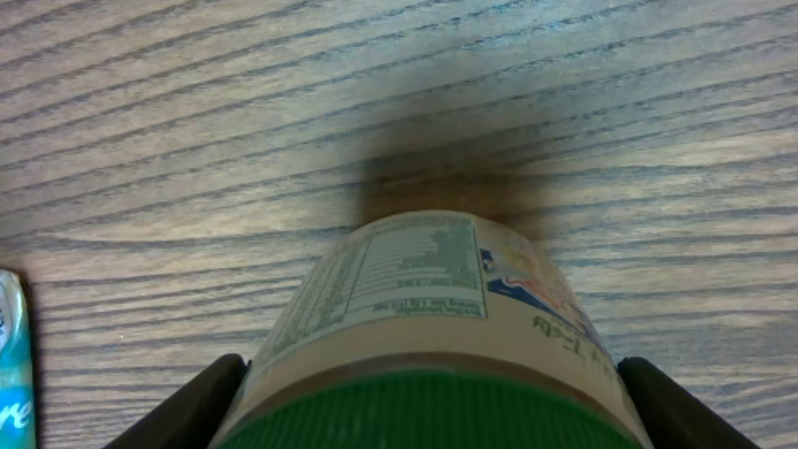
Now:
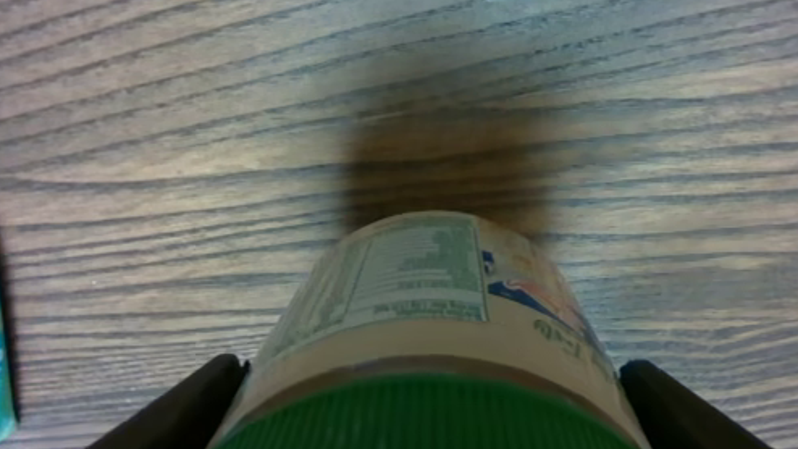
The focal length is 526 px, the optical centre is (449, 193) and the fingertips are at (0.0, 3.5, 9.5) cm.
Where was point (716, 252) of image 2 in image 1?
[719, 310]
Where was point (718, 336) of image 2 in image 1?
[723, 392]
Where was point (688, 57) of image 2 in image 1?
[688, 128]
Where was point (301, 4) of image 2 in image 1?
[326, 78]
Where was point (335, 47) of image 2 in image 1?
[357, 118]
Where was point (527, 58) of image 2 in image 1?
[536, 129]
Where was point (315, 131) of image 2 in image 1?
[337, 195]
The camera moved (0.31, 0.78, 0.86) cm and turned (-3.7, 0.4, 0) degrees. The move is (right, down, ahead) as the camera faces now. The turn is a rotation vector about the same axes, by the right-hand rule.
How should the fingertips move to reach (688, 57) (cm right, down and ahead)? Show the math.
In image 1: (688, 128)
Lens distortion: small
With the camera's turn undone = (688, 128) rotated by (3.7, -0.4, 0) degrees = (686, 93)
Parallax in y = 93 - 57 = 36 px
Pixels from centre = 93 - 193 = -100 px
Depth = (focal length × move down - pixels from centre × move ahead) / parallax = (526 × 0.78 - (-100) × 0.86) / 36 = (410.28 - (-86)) / 36 = 496.28 / 36 = 13.8 cm
Right of the camera = (x - centre x) × depth / focal length = (688 - 449) × 13.8 / 526 = 6.3 cm
Down from the camera = (y - centre y) × depth / focal length = (57 - 193) × 13.8 / 526 = -3.6 cm
From the fingertips = (right, down, depth) - fingertips = (6.3, -3.6, 13.8) - (0.0, 3.5, 9.5) = (6.3, -7.1, 4.3) cm
Would the fingertips close on that exact spot? no
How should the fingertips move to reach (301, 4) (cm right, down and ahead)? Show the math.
In image 1: (326, 78)
Lens distortion: small
With the camera's turn undone = (326, 78) rotated by (3.7, -0.4, 0) degrees = (320, 42)
Parallax in y = 42 - 4 = 38 px
Pixels from centre = 42 - 193 = -151 px
Depth = (focal length × move down - pixels from centre × move ahead) / parallax = (526 × 0.78 - (-151) × 0.86) / 38 = (410.28 - (-129.86)) / 38 = 540.14 / 38 = 14.2 cm
Right of the camera = (x - centre x) × depth / focal length = (301 - 449) × 14.2 / 526 = -4.0 cm
Down from the camera = (y - centre y) × depth / focal length = (4 - 193) × 14.2 / 526 = -5.1 cm
From the fingertips = (right, down, depth) - fingertips = (-4.0, -5.1, 14.2) - (0.0, 3.5, 9.5) = (-4.0, -8.6, 4.7) cm
Would the fingertips close on that exact spot? no
